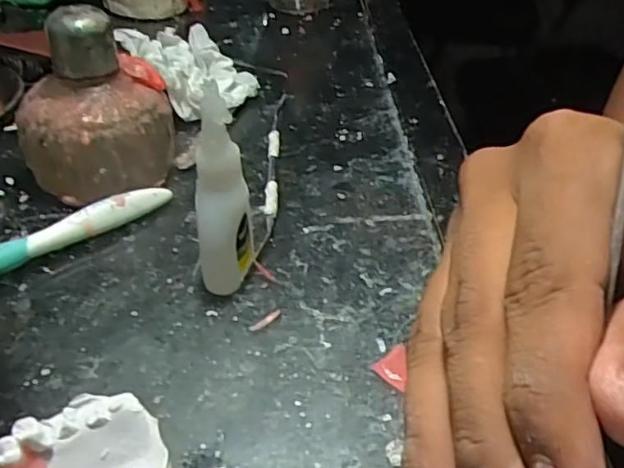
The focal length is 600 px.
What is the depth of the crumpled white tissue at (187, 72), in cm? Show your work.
Edges: (113, 31), (257, 94)
Physical span ≈ 9.8 cm
Apparent span = √((257 - 113)² + (94 - 31)²) = 157 px
Distance from the camera = focal length × physical span / apparent span = 600 × 9.8 / 157 = 37.5 cm
